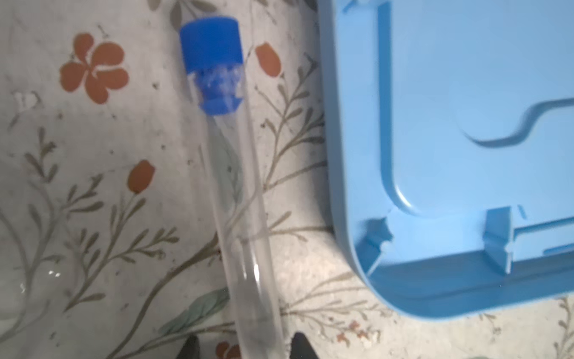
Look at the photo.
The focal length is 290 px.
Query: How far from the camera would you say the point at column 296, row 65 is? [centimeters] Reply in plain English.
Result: It's about 8.8 centimetres away.
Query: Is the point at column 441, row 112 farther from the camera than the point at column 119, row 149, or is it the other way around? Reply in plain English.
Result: That would be the point at column 441, row 112.
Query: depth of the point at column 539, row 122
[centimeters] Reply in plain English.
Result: Its depth is about 11.2 centimetres.
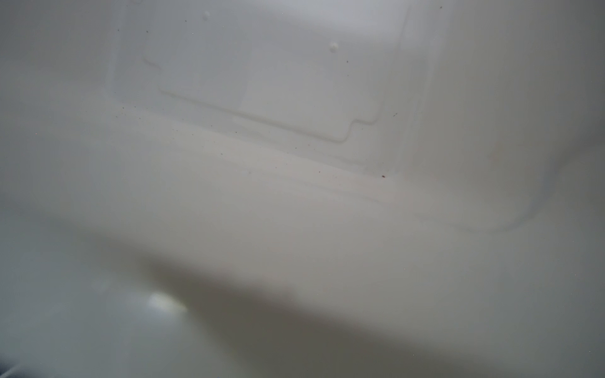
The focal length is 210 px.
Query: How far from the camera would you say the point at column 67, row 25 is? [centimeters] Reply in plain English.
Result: It's about 20.3 centimetres away.
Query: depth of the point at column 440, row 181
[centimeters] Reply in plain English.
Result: Its depth is about 17.3 centimetres.
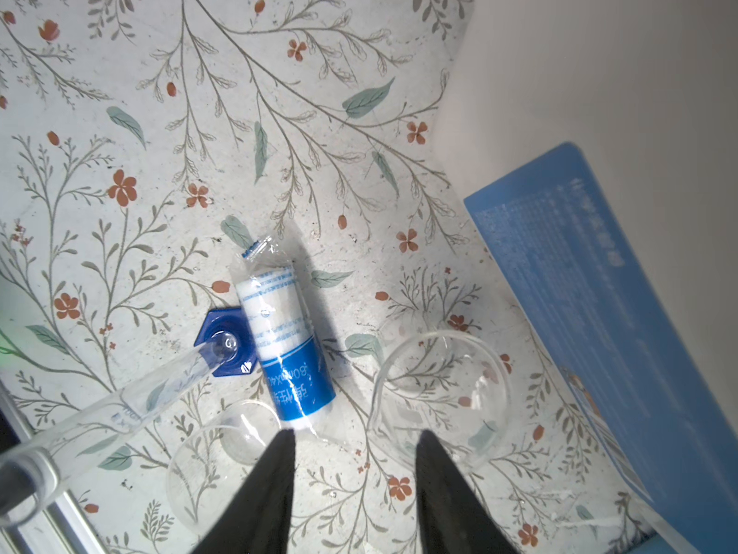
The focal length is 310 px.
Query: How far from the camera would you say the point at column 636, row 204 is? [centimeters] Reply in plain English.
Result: It's about 7.1 centimetres away.
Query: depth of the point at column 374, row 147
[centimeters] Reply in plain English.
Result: Its depth is about 19.1 centimetres.
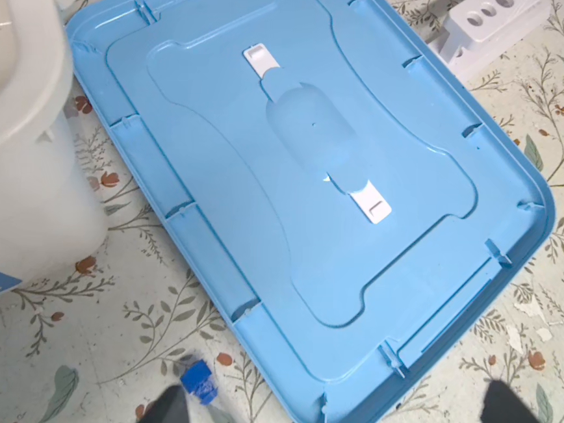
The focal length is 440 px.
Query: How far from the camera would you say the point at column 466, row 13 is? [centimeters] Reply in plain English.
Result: It's about 32.4 centimetres away.
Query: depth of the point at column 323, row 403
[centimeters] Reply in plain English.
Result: Its depth is about 27.3 centimetres.
